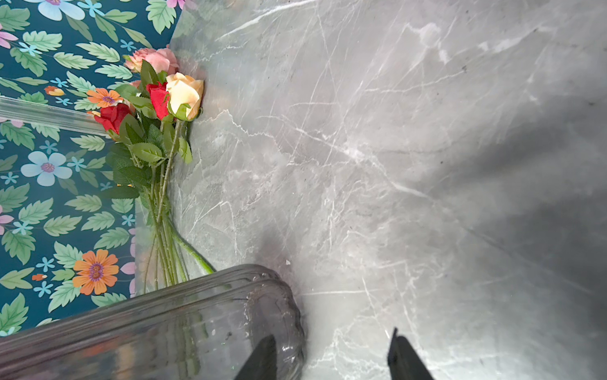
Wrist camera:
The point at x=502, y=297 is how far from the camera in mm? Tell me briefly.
Maybe 108 mm.
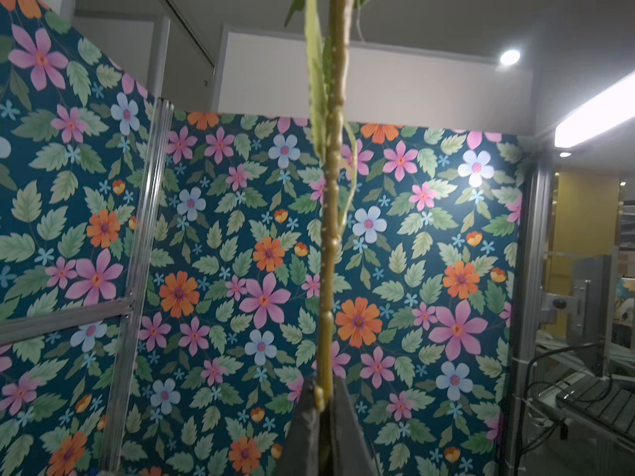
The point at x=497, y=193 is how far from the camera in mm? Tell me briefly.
Maybe 666 mm.
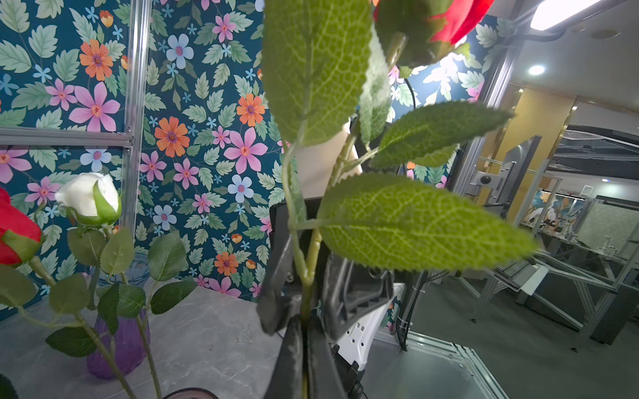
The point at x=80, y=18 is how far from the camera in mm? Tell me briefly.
Maybe 512 mm.
